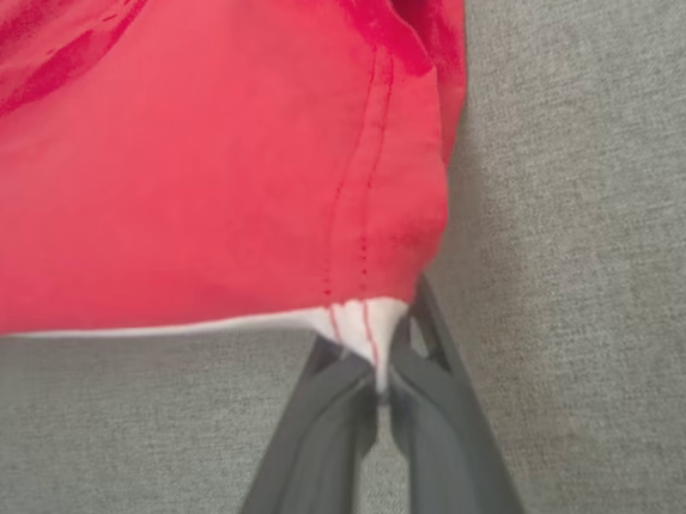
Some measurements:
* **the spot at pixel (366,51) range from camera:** 190 millimeters
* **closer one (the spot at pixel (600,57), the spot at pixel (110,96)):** the spot at pixel (600,57)
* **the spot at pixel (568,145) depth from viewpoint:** 152 millimeters
